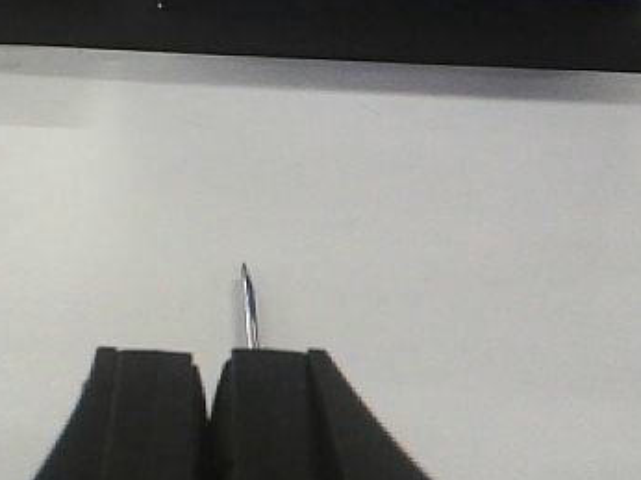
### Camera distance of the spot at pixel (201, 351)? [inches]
16.6in from the camera.

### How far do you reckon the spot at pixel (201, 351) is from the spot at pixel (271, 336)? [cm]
Roughly 3.5cm.

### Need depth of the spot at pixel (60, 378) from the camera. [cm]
39.9cm, roughly.

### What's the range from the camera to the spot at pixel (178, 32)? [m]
The depth is 0.731m.

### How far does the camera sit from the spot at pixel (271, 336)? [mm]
I'd say 435mm.

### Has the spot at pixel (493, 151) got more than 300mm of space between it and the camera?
yep

